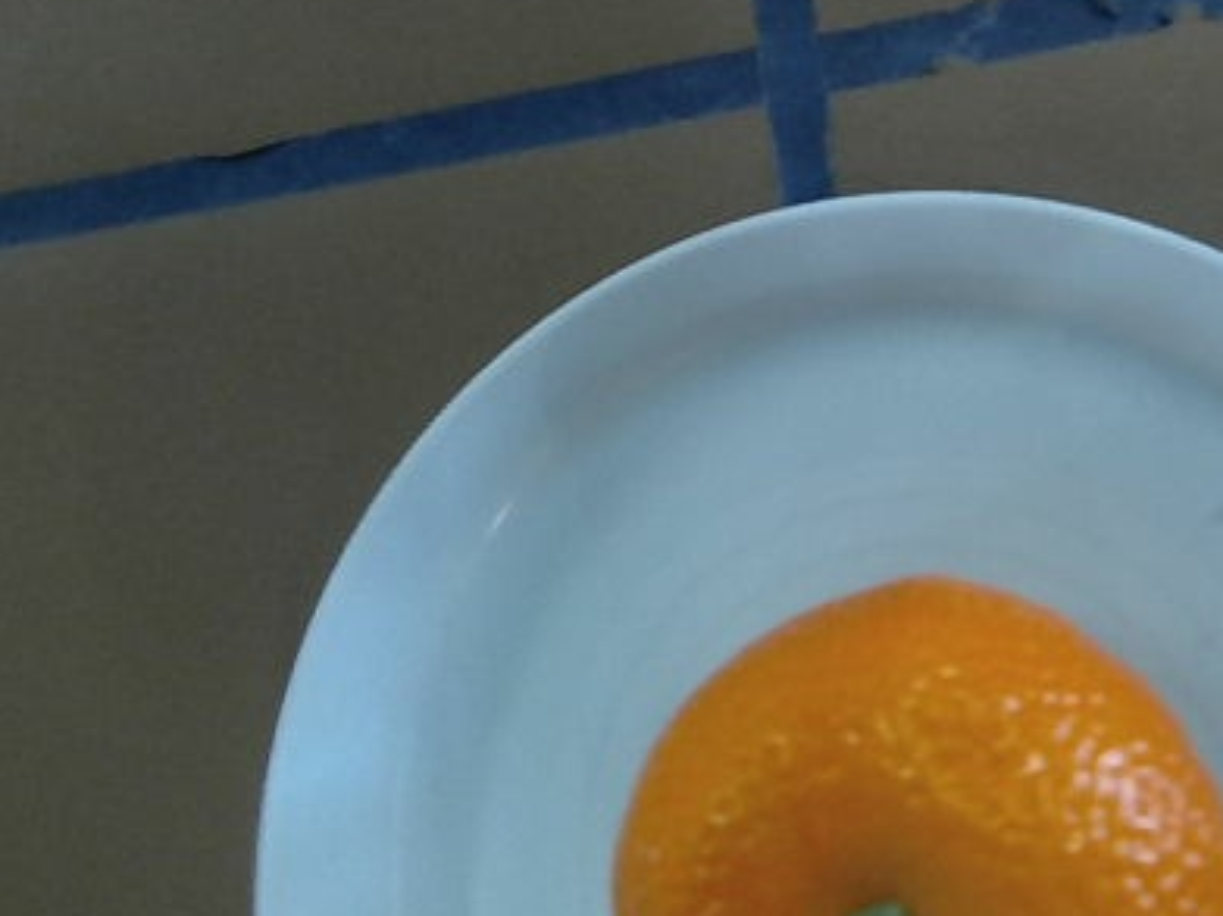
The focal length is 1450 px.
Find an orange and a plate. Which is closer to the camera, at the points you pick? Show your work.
Orange: pixel (927, 801), depth ≈ 16.1 cm
Plate: pixel (1065, 407), depth ≈ 21.2 cm
Depths: 16.1 < 21.2
Answer: orange
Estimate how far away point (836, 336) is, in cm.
21.7
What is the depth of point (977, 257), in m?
0.207
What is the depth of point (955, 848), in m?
0.160
